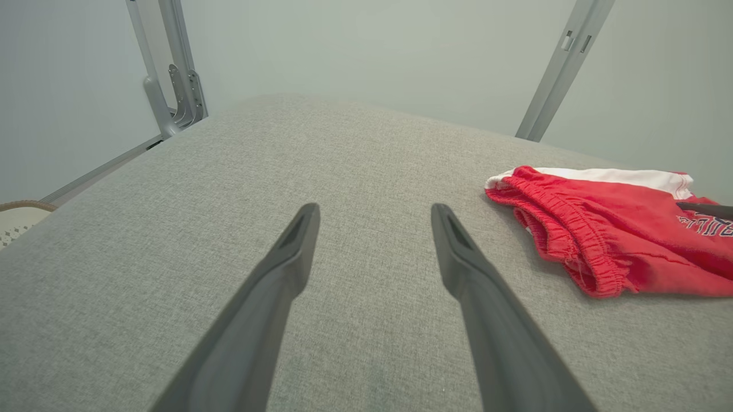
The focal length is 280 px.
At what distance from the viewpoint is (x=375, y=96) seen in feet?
2.475

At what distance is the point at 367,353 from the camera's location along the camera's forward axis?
0.557 feet

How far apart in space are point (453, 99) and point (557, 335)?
2.055 feet

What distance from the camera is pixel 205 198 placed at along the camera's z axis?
253 millimetres

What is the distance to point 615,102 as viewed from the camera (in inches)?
24.39

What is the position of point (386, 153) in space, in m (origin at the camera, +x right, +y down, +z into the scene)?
(0.022, -0.049, 0.334)

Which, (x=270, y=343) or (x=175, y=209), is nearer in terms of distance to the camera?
(x=270, y=343)

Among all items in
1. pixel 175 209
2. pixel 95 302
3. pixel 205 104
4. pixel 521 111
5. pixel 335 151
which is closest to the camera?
pixel 95 302

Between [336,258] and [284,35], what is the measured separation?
711mm

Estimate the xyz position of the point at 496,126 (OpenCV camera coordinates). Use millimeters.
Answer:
(328, -175, 717)

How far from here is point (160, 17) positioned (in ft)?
2.363

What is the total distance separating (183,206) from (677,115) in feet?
3.112

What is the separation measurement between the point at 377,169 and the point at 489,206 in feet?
0.397

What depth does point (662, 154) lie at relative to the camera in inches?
25.65

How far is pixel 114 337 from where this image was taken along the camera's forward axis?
0.161m

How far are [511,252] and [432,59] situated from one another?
1.865 ft

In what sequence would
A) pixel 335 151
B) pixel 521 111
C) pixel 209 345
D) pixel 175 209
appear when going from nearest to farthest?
pixel 209 345
pixel 175 209
pixel 335 151
pixel 521 111

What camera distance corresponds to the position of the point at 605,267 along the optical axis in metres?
0.193

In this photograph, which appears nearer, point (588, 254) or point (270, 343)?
point (270, 343)

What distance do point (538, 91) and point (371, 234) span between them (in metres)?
0.631

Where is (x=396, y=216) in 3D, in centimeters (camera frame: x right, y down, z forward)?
(2.5, 2.0, 25.3)

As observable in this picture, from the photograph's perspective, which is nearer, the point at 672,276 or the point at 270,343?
the point at 270,343

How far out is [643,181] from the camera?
28.2cm
